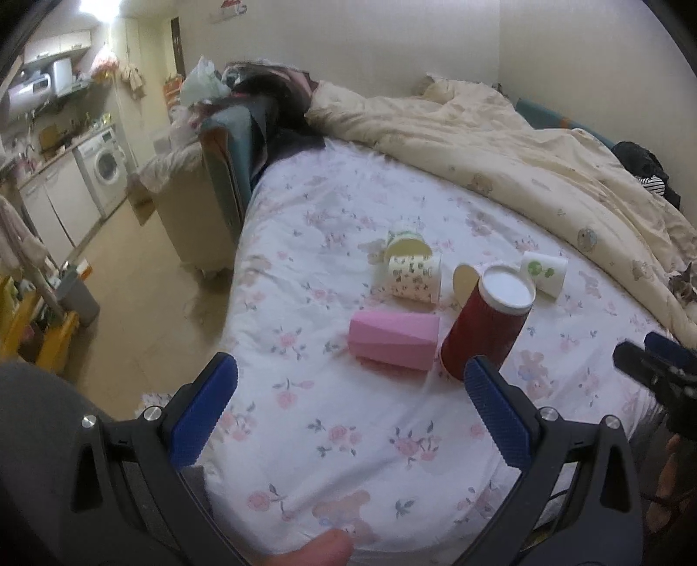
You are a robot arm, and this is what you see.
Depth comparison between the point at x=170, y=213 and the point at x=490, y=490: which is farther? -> point at x=170, y=213
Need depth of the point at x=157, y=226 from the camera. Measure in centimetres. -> 142.7
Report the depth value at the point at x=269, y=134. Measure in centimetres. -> 80.1
